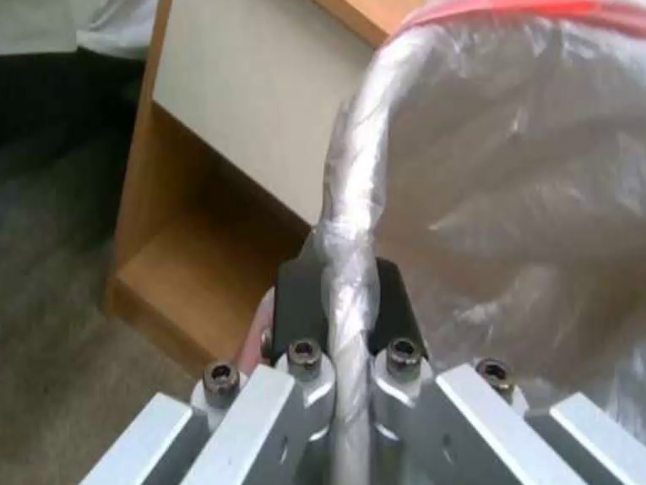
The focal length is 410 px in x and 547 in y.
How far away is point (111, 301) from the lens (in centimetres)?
56.3

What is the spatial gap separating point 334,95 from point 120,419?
40.4cm

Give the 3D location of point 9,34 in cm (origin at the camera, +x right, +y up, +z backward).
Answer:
(-21.5, 10.7, -26.3)

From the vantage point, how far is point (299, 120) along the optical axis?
1.257 feet

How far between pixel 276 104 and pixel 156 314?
303 mm

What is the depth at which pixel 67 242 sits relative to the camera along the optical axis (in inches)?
23.31

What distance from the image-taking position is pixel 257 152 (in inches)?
16.01

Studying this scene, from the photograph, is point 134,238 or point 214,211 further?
point 214,211

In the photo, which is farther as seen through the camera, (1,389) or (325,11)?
(1,389)

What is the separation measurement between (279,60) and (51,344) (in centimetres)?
41.1

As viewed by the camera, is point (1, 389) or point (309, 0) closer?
point (309, 0)

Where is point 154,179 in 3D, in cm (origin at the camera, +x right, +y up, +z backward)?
(-21.2, 5.9, -49.8)

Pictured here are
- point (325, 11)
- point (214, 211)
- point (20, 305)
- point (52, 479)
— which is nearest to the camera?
point (325, 11)

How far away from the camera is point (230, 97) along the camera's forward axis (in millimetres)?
393

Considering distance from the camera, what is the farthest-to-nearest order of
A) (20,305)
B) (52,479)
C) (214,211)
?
(214,211) > (20,305) > (52,479)

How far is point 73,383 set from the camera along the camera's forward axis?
1.636 ft

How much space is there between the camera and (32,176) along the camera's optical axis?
616 mm

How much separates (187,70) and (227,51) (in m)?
0.048

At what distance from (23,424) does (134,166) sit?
25.9 centimetres

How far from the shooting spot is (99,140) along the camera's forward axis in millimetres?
723

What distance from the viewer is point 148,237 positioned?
0.586 m

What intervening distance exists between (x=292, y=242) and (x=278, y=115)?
0.405 meters

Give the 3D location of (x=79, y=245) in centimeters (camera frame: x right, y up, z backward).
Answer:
(-37.5, -0.3, -60.2)
